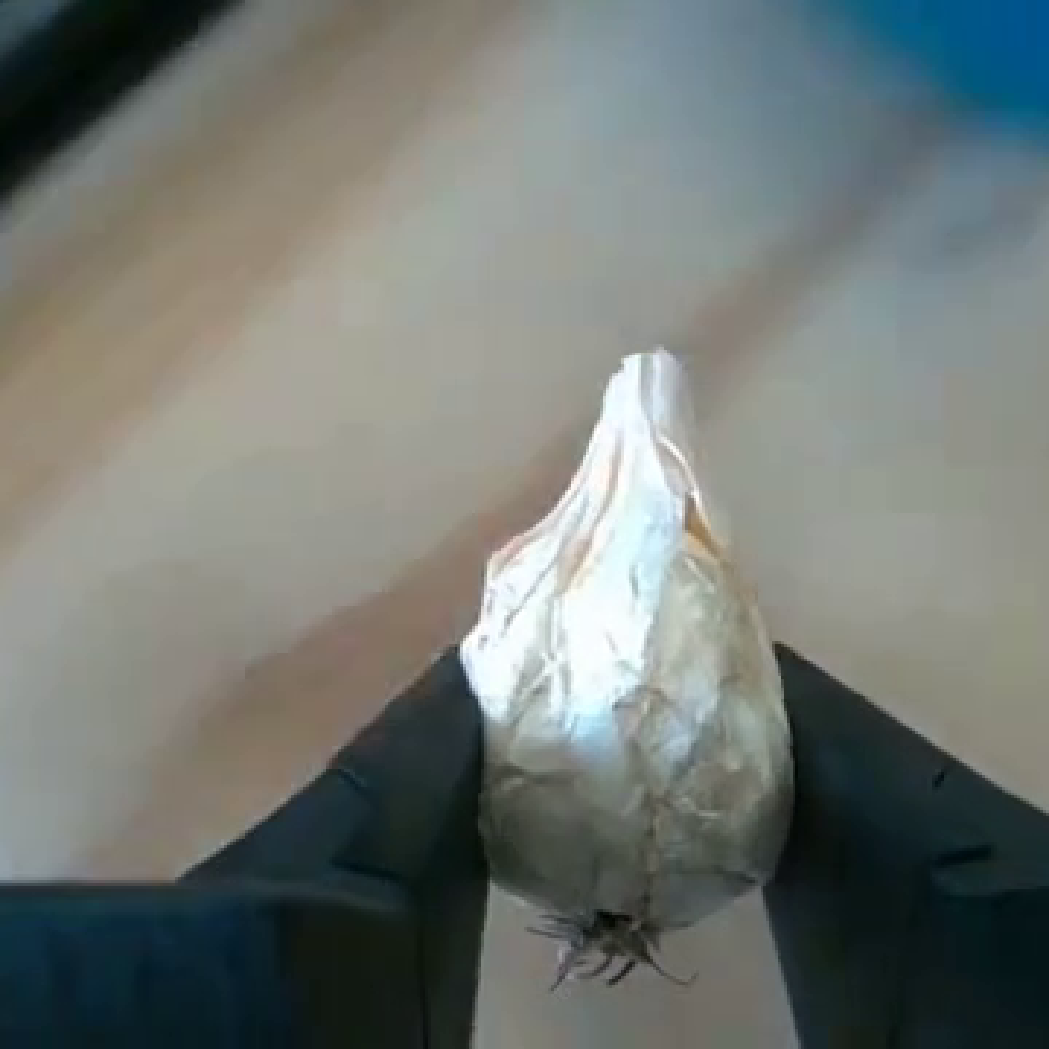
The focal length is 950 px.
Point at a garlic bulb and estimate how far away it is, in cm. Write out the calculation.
Pixel: (619, 659)
Endpoints: (474, 690), (767, 643)
Size in the image = sqrt((767 - 474)**2 + (690 - 643)**2) = 297 px
True size ~ 2.7 cm
Depth = focal length * true size / size in the image = 950 * 2.7 / 297 = 8.6 cm
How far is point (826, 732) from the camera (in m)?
0.08
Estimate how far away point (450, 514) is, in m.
0.13
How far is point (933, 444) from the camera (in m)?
0.13
